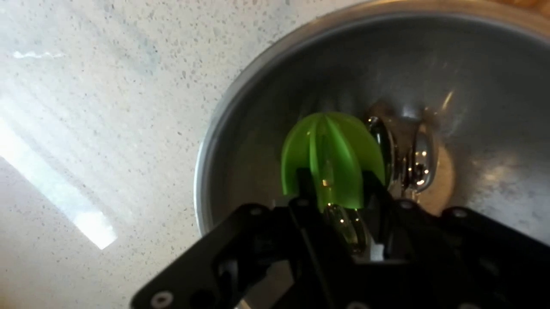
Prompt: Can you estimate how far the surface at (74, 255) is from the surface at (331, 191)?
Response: My estimate is 31.8 centimeters.

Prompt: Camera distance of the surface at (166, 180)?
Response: About 27.0 centimeters.

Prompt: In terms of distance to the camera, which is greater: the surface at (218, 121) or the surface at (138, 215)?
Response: That would be the surface at (138, 215).

